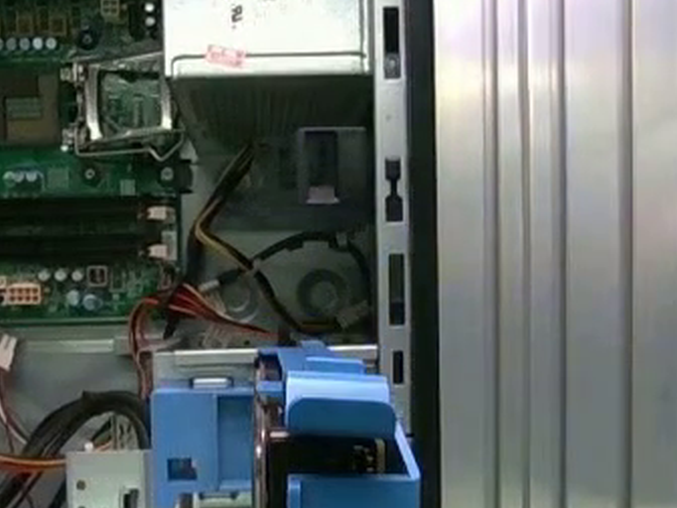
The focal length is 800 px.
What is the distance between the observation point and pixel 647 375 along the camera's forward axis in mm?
480

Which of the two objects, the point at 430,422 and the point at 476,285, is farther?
the point at 476,285

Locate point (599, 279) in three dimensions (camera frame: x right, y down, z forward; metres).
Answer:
(0.152, 0.016, 0.481)

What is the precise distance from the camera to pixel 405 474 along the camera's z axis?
119mm

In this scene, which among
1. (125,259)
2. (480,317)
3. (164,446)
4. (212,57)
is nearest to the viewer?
(164,446)

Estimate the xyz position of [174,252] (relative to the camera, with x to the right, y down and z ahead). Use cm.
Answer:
(-9.2, 0.0, 44.0)

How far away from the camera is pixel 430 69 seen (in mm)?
303

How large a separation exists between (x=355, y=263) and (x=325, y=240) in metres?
0.021

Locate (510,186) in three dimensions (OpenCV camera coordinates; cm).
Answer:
(9.9, -3.8, 47.9)

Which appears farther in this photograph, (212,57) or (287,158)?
(287,158)

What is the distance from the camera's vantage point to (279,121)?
387 mm

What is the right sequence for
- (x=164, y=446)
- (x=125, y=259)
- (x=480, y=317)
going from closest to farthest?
(x=164, y=446), (x=125, y=259), (x=480, y=317)

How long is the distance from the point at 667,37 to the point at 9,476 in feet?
1.452

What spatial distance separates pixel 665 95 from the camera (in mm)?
491

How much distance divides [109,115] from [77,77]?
0.089 ft

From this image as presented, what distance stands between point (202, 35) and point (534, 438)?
0.993ft

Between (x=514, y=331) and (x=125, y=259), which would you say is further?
(x=514, y=331)

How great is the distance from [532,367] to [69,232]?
27.7cm

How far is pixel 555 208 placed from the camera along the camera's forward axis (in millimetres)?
484

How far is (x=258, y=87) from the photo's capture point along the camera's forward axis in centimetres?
32.9

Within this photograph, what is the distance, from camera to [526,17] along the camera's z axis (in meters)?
0.487

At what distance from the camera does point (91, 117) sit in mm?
436

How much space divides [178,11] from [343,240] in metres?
0.181
